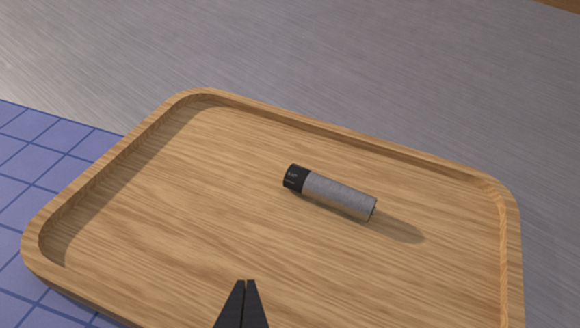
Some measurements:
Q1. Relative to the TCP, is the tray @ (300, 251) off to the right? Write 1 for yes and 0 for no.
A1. 1

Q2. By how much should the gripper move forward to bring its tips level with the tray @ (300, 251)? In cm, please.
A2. 4.4 centimetres more.

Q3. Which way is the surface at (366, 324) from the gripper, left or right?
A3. For the surface at (366, 324), it's right.

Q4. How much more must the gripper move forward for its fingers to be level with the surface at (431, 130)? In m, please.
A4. Roughly 0.140 metres ahead of the tips.

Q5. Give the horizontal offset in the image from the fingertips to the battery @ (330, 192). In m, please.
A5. Roughly 0.040 metres right.

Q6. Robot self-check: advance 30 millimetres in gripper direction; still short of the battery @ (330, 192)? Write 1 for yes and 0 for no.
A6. 1

